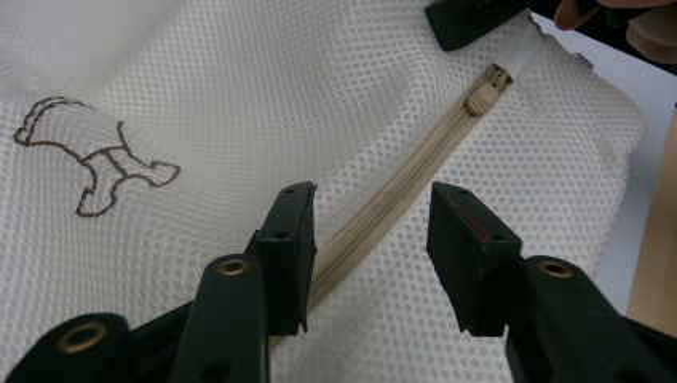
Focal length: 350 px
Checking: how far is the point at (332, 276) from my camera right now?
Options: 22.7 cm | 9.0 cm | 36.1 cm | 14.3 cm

14.3 cm

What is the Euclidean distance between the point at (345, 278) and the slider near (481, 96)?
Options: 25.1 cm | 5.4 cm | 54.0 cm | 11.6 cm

11.6 cm

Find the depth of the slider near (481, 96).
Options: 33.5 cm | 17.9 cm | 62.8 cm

17.9 cm

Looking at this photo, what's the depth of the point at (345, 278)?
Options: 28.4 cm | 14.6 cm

14.6 cm

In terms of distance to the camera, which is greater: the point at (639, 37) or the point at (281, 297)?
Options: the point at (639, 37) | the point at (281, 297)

the point at (639, 37)

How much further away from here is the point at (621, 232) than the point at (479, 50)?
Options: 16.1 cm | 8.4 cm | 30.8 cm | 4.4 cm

4.4 cm

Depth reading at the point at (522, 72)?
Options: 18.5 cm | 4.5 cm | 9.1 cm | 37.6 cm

18.5 cm

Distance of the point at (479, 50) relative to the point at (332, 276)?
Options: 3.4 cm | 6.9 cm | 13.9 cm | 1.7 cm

13.9 cm

